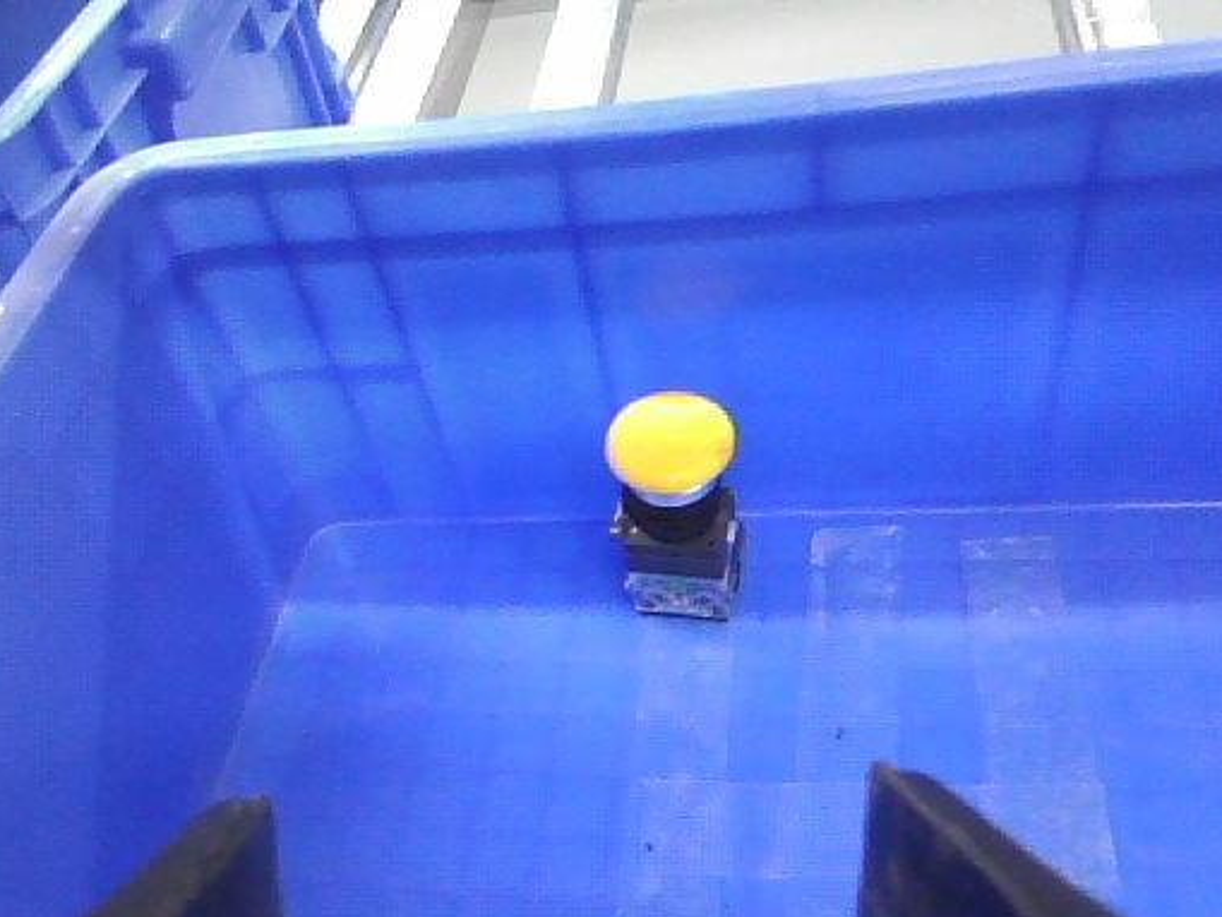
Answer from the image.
<question>In the real world, how wide is the yellow button at <673, 442>?</question>
<answer>1.5 inches</answer>
<question>Can you estimate how far the blue crate at <241, 514> is from the yellow button at <673, 442>?</question>
<answer>6.3 inches</answer>
<question>What distance is the yellow button at <673, 442> from the camera at?</question>
<answer>13.9 inches</answer>
